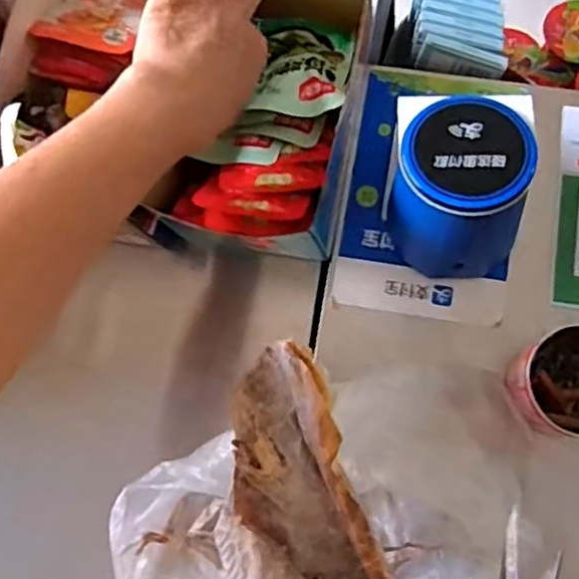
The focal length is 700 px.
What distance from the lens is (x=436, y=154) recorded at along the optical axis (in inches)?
14.60

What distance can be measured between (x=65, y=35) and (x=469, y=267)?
0.31m

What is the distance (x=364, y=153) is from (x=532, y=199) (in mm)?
124

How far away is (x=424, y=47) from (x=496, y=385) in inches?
10.37

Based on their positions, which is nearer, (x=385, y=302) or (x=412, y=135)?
(x=412, y=135)

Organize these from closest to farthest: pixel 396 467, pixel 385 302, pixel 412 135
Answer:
pixel 412 135 < pixel 396 467 < pixel 385 302

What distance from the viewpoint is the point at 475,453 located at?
0.41 m

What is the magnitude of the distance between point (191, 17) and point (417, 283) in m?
0.22

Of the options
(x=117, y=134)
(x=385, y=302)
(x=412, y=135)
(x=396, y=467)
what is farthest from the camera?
(x=385, y=302)

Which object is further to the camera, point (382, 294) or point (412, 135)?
point (382, 294)

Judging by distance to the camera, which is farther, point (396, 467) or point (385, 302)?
point (385, 302)

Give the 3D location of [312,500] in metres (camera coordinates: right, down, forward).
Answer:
(0.012, 0.101, 0.342)

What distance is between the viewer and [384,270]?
1.581 feet

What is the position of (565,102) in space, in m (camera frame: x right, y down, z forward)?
(0.201, -0.136, 0.482)

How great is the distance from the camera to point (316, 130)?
46.0 cm

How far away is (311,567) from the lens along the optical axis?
33.9cm

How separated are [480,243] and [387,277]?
7.6 cm

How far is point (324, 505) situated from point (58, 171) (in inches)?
7.81

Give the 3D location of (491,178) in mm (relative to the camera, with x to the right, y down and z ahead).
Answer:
(109, -60, 363)

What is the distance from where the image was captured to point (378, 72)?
509 mm

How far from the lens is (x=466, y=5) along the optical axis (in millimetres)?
516

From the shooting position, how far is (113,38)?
0.48 metres

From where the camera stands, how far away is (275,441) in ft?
1.13
